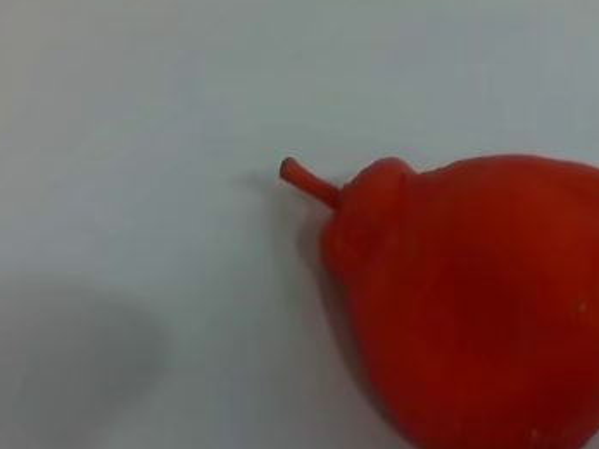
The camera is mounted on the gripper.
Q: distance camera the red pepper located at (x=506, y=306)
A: 236 mm
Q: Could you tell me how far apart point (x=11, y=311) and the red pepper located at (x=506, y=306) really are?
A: 115 mm
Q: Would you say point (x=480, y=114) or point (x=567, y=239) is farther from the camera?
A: point (x=480, y=114)
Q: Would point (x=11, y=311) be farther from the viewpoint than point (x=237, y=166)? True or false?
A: false
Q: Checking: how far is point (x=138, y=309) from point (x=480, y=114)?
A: 135 mm
